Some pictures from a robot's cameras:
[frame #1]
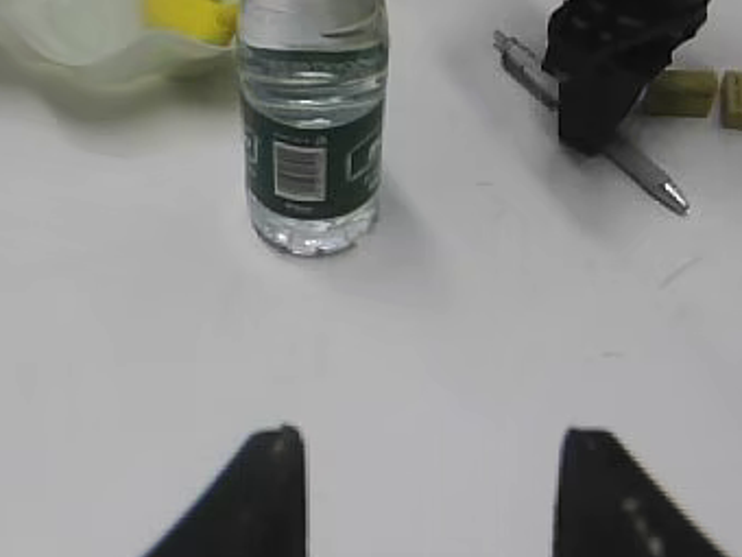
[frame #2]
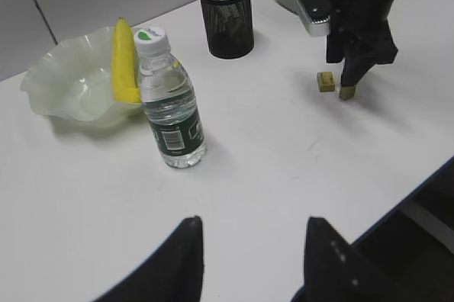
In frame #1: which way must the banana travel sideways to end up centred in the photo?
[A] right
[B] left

A

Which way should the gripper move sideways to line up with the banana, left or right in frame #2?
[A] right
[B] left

B

